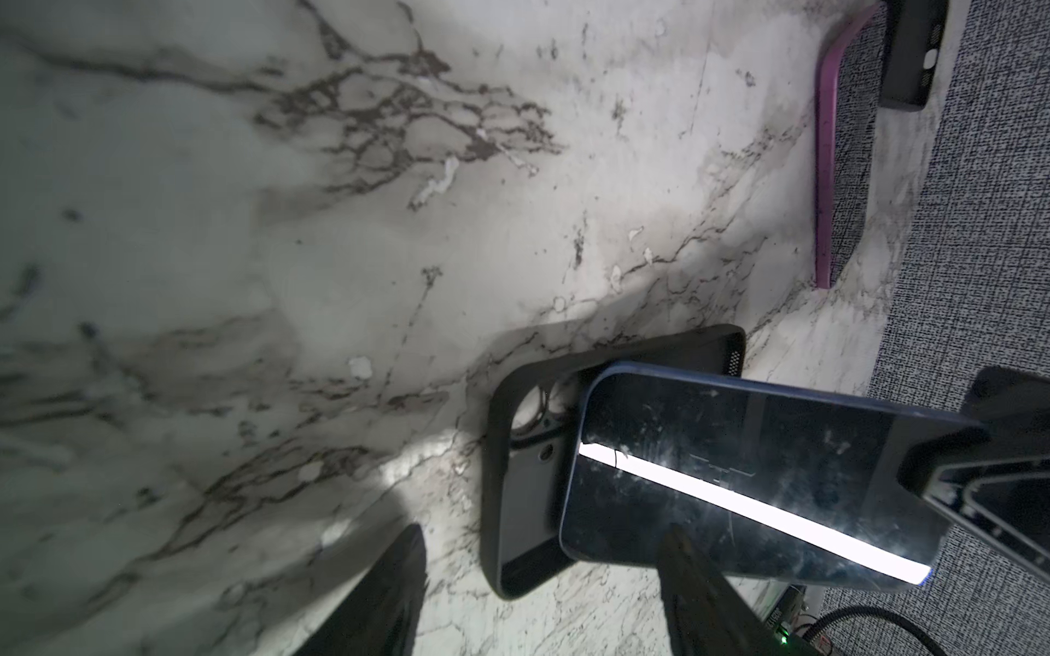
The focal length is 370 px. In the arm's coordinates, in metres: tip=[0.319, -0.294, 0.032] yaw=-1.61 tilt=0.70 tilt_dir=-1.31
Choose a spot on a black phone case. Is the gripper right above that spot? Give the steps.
Black phone case: pixel (526, 463)
Spot straight below the gripper: (494, 505)
Error right in the picture ~ 0.014 m
Error up in the picture ~ 0.008 m
Picture right, in the arm's axes = (cos(yaw), sin(yaw)) = (cos(-1.61), sin(-1.61)) = (-0.039, -0.999)
Picture up, in the arm's axes = (-sin(yaw), cos(yaw)) = (0.999, -0.039)
Move = error right * picture right + error up * picture up = 0.014 * (-0.039, -0.999) + 0.008 * (0.999, -0.039) = (0.007, -0.014) m
Target = tip + move = (0.319, -0.294) + (0.007, -0.014) = (0.326, -0.308) m
Length of the move = sqrt(0.007**2 + (-0.014)**2) = 0.016 m
Lined up (within 0.02 m)? 0.016 < 0.02, so yes
